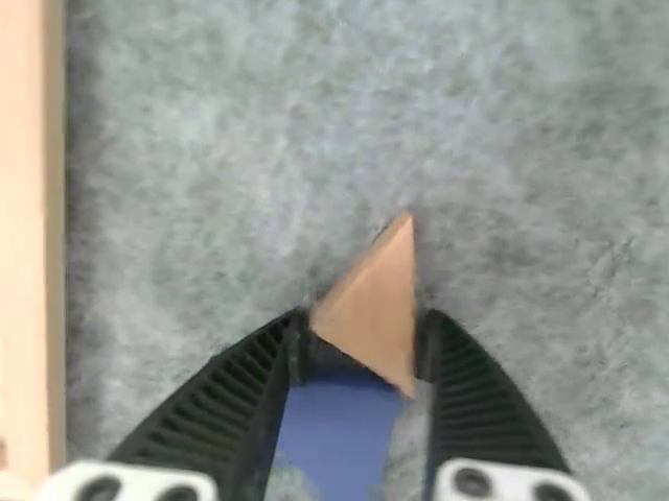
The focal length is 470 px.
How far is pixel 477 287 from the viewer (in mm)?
122

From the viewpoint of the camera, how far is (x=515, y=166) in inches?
4.48

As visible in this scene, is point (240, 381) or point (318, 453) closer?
point (240, 381)

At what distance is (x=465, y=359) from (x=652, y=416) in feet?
0.266

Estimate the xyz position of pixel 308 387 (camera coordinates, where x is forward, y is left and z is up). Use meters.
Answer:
(0.115, 0.009, -0.033)

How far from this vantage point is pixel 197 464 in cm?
7.8

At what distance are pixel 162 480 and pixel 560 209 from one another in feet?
0.344

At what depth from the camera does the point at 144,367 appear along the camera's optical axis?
11.8cm

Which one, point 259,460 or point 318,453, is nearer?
point 259,460

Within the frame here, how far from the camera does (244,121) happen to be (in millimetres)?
104

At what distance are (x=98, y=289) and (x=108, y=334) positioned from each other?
0.012m

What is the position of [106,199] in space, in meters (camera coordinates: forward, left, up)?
(0.105, 0.053, 0.011)

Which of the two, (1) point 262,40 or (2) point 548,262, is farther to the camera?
(2) point 548,262

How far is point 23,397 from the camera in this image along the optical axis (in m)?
0.106

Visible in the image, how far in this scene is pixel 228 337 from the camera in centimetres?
11.8

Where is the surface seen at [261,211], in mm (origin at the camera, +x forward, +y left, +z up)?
(110, 19, 9)

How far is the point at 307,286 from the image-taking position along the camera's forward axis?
4.59 inches

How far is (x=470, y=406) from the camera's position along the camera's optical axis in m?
0.091

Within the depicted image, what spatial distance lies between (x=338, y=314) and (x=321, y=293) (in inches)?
0.47

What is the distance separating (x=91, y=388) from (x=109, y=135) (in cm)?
6.3

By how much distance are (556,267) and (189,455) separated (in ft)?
0.319
